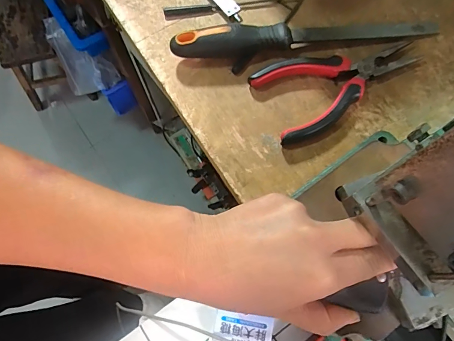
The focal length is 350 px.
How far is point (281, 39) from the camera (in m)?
0.299
